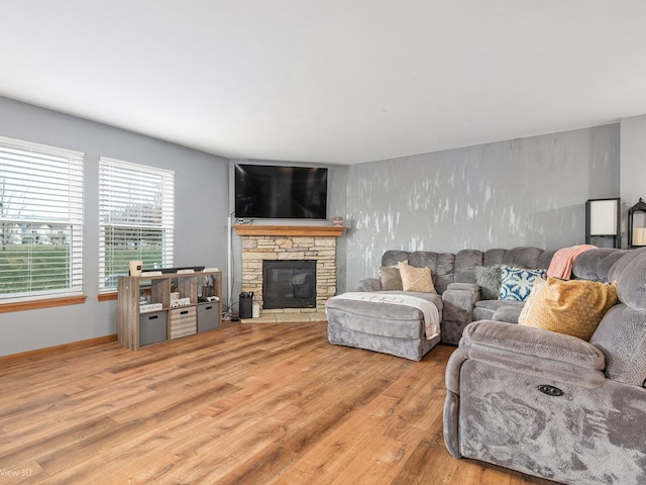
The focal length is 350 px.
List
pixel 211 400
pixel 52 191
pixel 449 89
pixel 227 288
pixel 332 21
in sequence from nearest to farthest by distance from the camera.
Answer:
pixel 332 21
pixel 211 400
pixel 449 89
pixel 52 191
pixel 227 288

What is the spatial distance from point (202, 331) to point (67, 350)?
1.35m

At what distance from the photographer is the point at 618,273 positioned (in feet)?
6.27

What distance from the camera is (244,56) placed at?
7.91 feet

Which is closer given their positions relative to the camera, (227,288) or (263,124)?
(263,124)

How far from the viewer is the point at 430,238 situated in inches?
196

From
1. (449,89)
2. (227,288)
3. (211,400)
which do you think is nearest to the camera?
(211,400)

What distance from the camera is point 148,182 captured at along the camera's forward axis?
434cm

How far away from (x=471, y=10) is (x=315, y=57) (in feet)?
3.31

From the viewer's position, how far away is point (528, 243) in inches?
169

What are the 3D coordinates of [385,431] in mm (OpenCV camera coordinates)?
(359, 1095, 2002)

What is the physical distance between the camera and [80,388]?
8.52ft

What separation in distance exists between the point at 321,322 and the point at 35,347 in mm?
3156

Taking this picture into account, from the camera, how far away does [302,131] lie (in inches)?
161

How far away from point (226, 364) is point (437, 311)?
2.15 metres

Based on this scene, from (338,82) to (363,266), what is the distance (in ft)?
10.8

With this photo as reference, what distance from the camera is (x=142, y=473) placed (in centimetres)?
162

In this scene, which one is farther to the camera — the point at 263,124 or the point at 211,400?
the point at 263,124

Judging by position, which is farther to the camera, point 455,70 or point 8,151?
point 8,151

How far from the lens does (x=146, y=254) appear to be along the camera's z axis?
14.2 ft

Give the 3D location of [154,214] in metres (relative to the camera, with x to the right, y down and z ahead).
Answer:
(-2.15, -0.35, 4.42)

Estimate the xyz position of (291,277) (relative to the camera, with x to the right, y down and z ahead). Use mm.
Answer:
(-507, 555, 5516)

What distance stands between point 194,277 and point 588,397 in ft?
12.9
